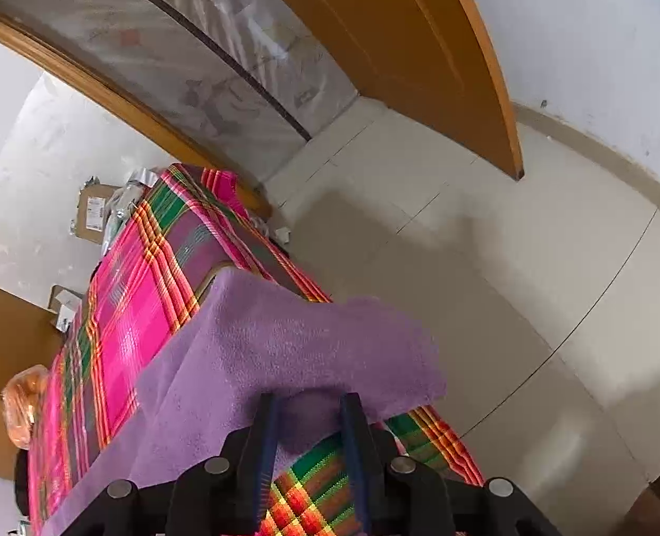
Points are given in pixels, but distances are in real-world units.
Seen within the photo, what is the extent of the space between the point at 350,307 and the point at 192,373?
0.078 metres

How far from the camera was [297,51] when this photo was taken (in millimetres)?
1324

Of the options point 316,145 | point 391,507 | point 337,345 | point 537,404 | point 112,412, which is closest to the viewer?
point 391,507

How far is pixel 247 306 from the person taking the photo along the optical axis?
0.470 feet

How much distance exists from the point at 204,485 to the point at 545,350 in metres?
0.811

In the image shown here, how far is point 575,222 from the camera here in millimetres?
709

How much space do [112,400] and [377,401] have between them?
202 mm

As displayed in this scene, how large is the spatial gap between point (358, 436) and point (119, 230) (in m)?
1.191

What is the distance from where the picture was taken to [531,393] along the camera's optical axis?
0.612 m

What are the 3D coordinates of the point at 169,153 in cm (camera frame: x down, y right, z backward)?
(-46.7, -60.8, -109.6)

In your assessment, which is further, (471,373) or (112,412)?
(471,373)

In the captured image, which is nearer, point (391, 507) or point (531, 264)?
point (391, 507)

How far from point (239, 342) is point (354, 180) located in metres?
1.228

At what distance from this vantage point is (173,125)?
1.221m

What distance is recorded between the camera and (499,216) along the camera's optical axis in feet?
2.825

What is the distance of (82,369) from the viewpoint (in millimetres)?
263

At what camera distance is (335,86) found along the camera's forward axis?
4.934 feet

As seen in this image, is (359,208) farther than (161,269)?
Yes

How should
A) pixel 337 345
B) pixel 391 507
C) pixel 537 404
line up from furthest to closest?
1. pixel 537 404
2. pixel 337 345
3. pixel 391 507

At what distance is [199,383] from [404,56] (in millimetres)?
1109

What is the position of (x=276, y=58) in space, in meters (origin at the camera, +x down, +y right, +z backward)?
(-1.021, -0.228, -1.305)

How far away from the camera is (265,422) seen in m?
0.090

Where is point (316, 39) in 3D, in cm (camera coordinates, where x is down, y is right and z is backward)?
(-115.3, -4.5, -132.0)
